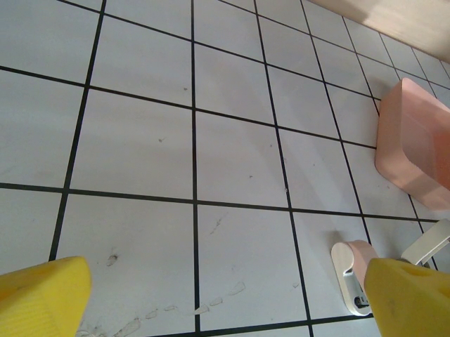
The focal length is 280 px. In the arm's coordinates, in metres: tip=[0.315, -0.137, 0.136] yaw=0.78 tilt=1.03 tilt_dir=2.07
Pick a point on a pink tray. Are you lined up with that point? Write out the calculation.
Pink tray: at (413, 142)
Spot straight below the gripper: (151, 298)
Offset right in the image ≈ 0.370 m
Offset up in the image ≈ 0.230 m
Image right, in the arm's axes = (cos(yaw), sin(yaw)) = (cos(0.78), sin(0.78)) = (0.711, 0.703)
Image up, in the arm's axes = (-sin(yaw), cos(yaw)) = (-0.703, 0.711)
Move = offset right × image right + offset up × image up = 0.370 × (0.711, 0.703) + 0.230 × (-0.703, 0.711) = (0.101, 0.424) m
Goal = tip + move = (0.315, -0.137) + (0.101, 0.424) = (0.416, 0.287) m
Length of the move = √(0.101² + 0.424²) = 0.436 m
Lined up (within 0.02 m)? 0.436 ≥ 0.02, so no
